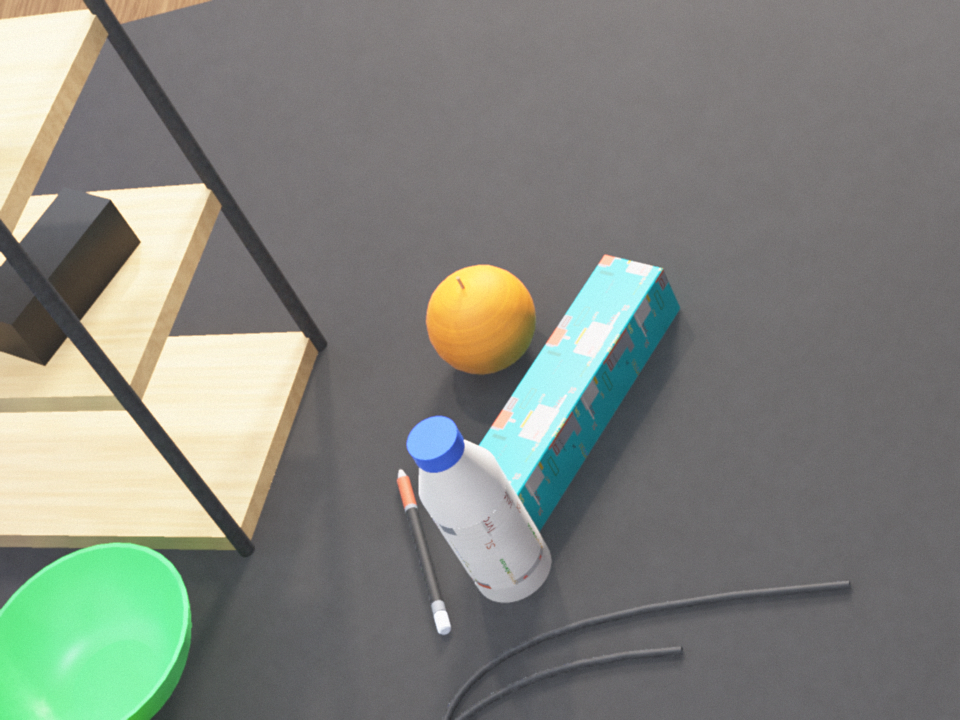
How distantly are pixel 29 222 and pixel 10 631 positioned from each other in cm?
26.7

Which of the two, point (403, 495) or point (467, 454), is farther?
point (403, 495)

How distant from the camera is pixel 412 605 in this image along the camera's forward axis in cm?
128.5

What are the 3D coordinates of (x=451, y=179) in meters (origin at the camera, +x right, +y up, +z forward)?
(-0.021, 0.130, 1.515)

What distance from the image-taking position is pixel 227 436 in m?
1.411

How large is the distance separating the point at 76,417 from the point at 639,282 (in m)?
0.422

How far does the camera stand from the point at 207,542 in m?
1.366

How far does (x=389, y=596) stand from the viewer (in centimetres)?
129.6

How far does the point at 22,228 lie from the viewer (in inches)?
54.26

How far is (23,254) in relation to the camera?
1148mm

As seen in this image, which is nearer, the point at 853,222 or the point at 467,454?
the point at 467,454

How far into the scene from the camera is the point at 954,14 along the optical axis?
143.7 centimetres

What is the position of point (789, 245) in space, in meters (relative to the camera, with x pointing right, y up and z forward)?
(0.201, 0.074, 1.359)

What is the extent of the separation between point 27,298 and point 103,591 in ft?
0.684

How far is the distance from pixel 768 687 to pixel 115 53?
34.70 inches

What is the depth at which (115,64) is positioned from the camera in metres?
1.755

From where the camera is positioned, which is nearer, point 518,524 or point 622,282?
point 518,524

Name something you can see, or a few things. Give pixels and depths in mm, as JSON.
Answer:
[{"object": "pen", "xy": [423, 554], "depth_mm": 1296}, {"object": "block", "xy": [71, 261], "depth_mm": 1282}]
